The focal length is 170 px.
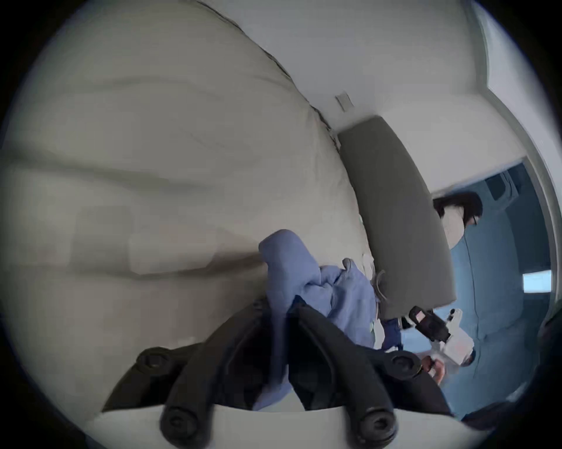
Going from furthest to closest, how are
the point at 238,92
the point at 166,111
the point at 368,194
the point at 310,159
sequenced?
the point at 368,194 > the point at 310,159 > the point at 238,92 > the point at 166,111

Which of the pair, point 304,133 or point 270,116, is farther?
point 304,133

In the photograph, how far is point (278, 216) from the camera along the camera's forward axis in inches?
9.26

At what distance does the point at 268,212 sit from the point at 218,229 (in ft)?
0.29

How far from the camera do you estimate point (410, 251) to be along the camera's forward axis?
29.57 inches

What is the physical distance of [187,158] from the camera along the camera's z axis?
13.4 cm

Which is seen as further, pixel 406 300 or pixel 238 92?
pixel 406 300

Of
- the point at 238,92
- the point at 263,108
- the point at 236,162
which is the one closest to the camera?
the point at 236,162

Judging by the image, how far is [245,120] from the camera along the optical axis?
235 millimetres

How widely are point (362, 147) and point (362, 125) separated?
0.867 ft

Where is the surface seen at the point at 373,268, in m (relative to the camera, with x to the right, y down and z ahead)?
(0.501, 0.233, 0.792)

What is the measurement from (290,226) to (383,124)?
1.42 m

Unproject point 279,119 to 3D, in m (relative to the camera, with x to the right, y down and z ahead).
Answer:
(-0.004, -0.265, 0.363)

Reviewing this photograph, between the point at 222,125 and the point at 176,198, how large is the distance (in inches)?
5.06

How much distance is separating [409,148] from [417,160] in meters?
0.13

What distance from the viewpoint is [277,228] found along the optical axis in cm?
22.6

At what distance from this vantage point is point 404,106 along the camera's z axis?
946 millimetres

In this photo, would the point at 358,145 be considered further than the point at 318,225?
Yes

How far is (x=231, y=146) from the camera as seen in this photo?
191 millimetres

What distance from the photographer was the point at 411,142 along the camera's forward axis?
93.6 centimetres

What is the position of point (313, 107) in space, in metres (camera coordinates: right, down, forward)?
(0.261, -0.943, 1.097)

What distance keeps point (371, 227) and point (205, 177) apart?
101.8 centimetres

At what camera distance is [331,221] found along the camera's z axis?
1.462ft
